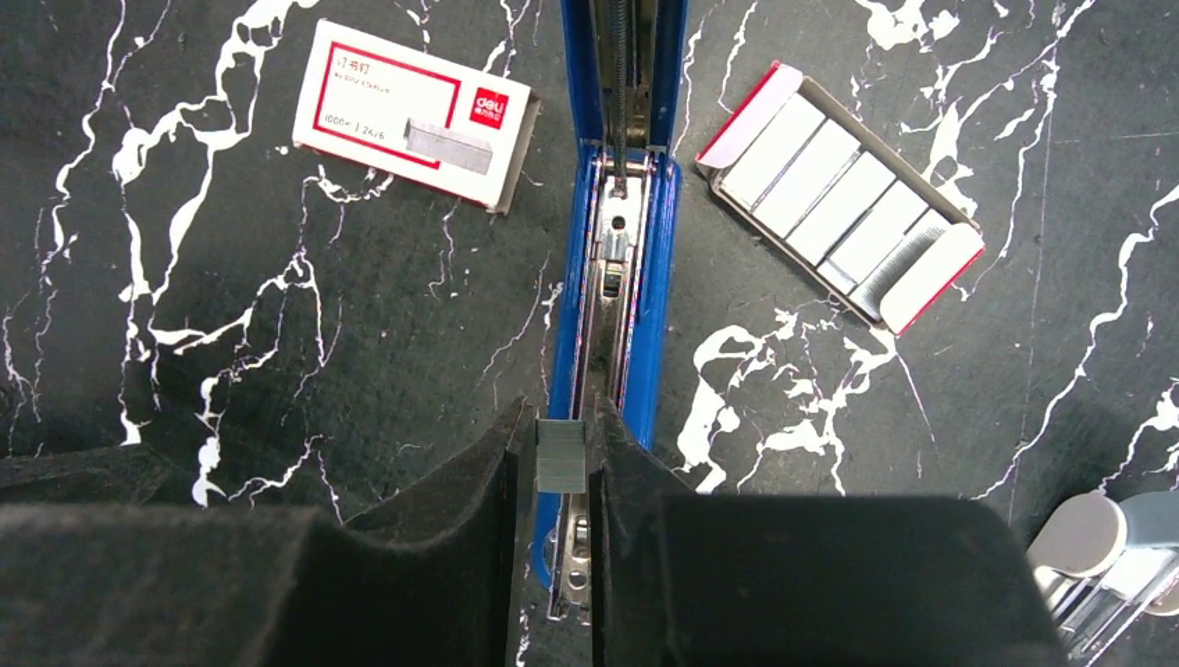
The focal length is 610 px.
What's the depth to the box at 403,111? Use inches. 7.1 inches.
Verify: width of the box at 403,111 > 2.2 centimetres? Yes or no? Yes.
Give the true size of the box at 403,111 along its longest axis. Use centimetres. 7.1 centimetres.
